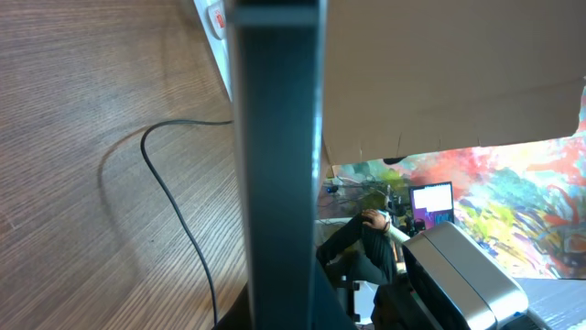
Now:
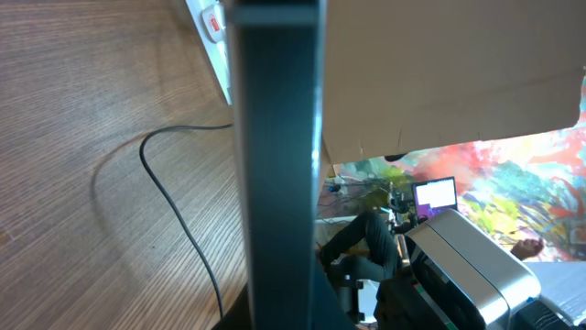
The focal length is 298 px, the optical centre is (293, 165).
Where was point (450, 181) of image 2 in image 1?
[448, 186]
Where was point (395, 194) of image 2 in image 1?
[392, 197]
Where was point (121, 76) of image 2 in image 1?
[126, 69]
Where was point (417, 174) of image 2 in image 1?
[414, 178]
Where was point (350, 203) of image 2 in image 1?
[347, 204]
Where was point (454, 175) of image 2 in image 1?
[452, 180]
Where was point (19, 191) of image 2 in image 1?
[22, 180]
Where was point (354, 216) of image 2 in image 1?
[350, 218]
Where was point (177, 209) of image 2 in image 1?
[176, 204]
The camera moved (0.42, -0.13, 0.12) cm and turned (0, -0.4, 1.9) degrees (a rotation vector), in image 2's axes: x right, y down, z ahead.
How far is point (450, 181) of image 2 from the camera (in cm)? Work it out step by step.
Match in image 1: (448, 186)
Lens distortion: small
With the camera's turn undone = (448, 186) rotated by (0, 0.4, -1.9) degrees = (451, 181)
Shift in x = 451 - 450 = 1 px, too small to triangulate
Estimated depth: about 222.5 cm
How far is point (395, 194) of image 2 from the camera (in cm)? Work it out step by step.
Match in image 1: (392, 197)
Lens distortion: small
With the camera's turn undone = (392, 197) rotated by (0, 0.4, -1.9) degrees = (395, 194)
Shift in x = 395 - 395 = 0 px, too small to triangulate
Estimated depth: about 240.7 cm
